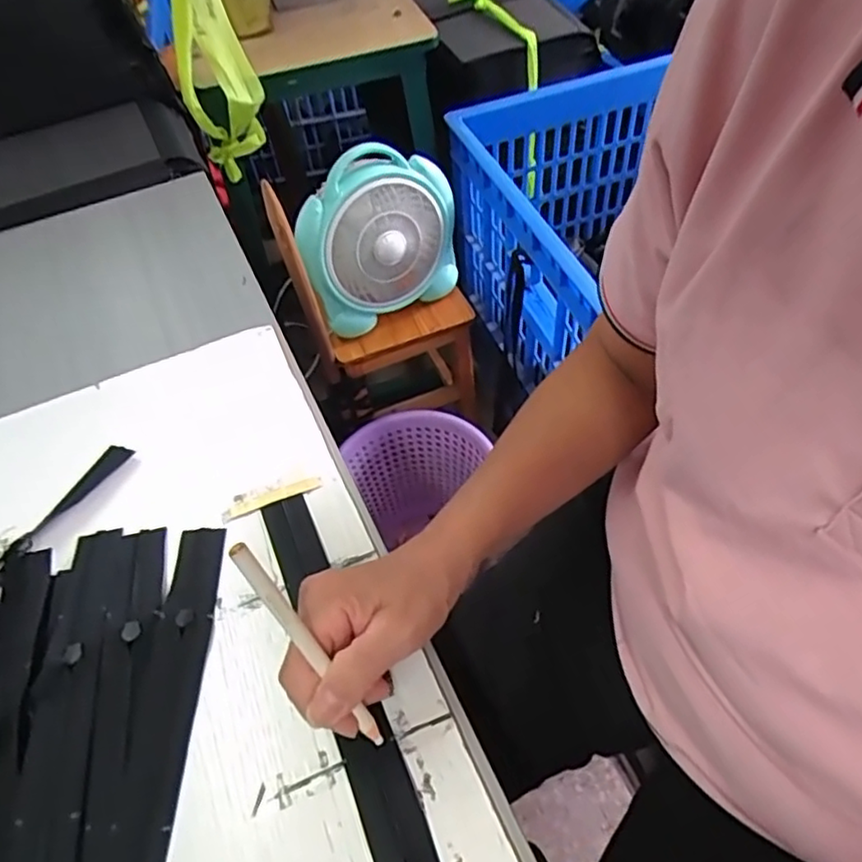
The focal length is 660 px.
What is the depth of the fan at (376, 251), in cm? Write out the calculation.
Edges: (365, 142), (365, 334)
Actual span ≈ 27.8 cm
Span in the image = 334 − 142 = 192 px
Depth = focal length × actual span ÷ span in the image = 660 × 27.8 ÷ 192 = 95.6 cm
